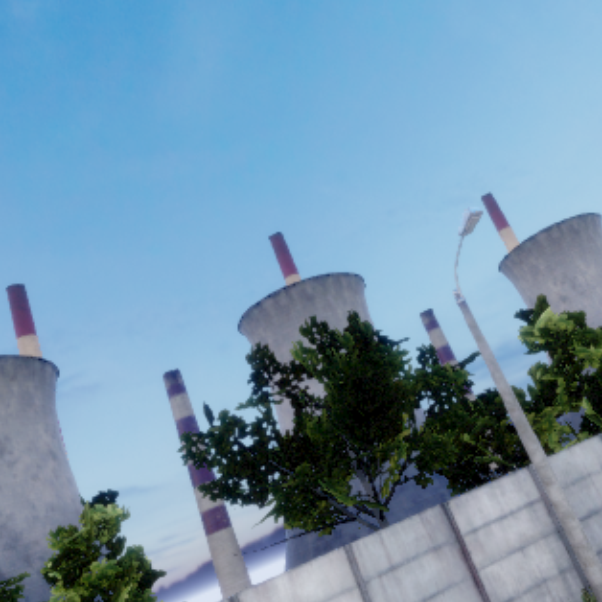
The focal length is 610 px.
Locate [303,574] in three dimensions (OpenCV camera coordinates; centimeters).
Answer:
(15, 653, 1460)

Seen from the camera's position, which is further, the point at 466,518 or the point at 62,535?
the point at 62,535

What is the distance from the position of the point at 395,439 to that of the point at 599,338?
8713mm

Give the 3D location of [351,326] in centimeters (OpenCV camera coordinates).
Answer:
(182, 93, 2054)

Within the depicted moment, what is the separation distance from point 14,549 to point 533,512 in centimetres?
7886

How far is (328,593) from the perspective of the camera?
1451 cm

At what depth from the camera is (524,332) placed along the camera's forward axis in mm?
22379

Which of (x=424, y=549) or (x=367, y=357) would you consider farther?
(x=367, y=357)

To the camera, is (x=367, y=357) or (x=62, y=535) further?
(x=62, y=535)

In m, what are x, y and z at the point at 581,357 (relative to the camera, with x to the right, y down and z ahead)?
(10.17, 2.10, 21.16)

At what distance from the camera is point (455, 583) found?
15.1 metres

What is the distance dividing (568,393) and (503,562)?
7.77 meters

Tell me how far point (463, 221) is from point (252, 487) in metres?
10.3

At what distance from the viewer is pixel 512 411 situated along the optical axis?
1609 cm

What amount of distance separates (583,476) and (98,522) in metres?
14.4

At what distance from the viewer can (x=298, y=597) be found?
565 inches

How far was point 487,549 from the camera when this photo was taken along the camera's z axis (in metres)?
15.7

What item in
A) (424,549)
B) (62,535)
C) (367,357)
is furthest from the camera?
(62,535)

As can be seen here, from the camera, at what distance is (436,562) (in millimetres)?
15292

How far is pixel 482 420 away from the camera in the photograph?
64.9ft

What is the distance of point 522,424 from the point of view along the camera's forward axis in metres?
15.9

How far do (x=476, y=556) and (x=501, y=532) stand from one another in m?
1.01

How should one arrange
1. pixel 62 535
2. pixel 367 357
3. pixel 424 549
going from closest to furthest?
pixel 424 549, pixel 367 357, pixel 62 535
